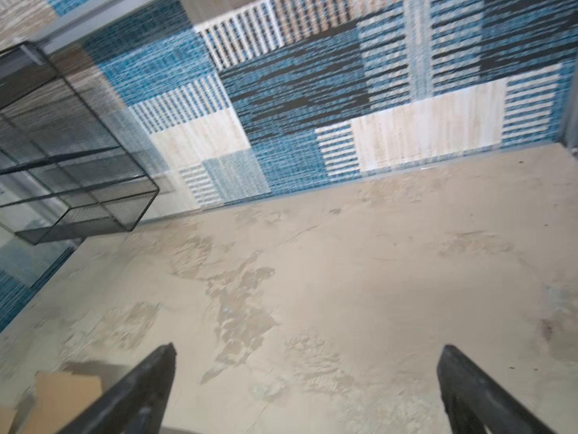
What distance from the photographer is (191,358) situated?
39.4 cm

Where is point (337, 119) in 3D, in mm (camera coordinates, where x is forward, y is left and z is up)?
(499, -94, 173)

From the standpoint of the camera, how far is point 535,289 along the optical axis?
0.925ft

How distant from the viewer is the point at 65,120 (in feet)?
1.990

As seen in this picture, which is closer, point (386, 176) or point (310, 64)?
point (310, 64)

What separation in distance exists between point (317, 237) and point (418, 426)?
272 mm

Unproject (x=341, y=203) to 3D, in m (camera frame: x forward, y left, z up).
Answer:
(0.501, -0.101, 0.025)

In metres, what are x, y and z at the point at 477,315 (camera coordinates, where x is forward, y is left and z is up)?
(0.288, -0.210, -0.102)

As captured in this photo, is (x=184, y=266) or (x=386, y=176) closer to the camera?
(x=386, y=176)

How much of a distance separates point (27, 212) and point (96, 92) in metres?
0.440

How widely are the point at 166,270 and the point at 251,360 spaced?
292 millimetres

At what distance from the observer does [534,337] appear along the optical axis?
25.5 cm

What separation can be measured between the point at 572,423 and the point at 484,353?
0.230 feet

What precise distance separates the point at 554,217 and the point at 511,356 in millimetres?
196

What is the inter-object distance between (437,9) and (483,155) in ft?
0.765

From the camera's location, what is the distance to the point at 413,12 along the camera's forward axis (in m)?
0.376

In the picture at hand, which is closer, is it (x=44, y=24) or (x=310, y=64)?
(x=310, y=64)

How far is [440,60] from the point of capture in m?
0.406

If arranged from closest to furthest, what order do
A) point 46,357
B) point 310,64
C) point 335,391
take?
point 335,391 → point 310,64 → point 46,357

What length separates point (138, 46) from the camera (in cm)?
48.4

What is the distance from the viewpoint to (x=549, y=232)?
12.49 inches

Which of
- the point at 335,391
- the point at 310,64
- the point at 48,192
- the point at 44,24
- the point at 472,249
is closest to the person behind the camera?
the point at 335,391

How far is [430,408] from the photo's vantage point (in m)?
0.252
